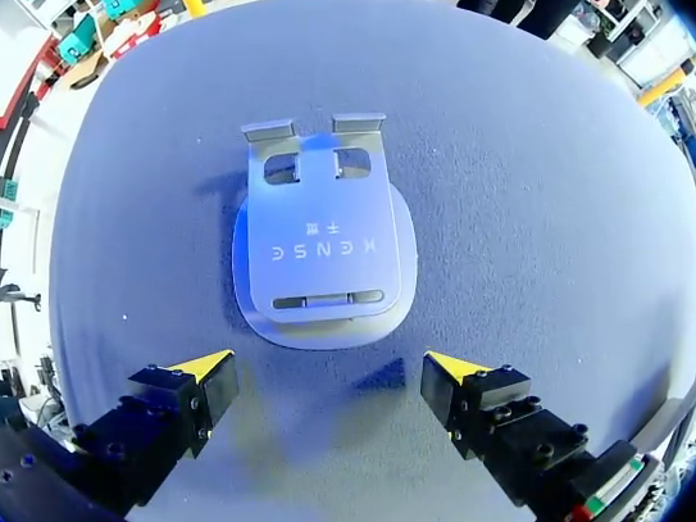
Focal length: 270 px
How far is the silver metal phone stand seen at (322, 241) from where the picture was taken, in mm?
About 102 millimeters
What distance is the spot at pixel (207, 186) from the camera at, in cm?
About 12.1 centimeters
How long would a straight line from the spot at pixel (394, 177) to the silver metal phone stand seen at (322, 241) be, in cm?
About 5.2 centimeters
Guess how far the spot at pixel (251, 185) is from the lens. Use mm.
About 103 millimeters
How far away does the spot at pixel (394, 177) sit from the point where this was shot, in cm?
About 12.6 centimeters
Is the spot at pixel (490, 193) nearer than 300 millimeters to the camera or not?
Yes
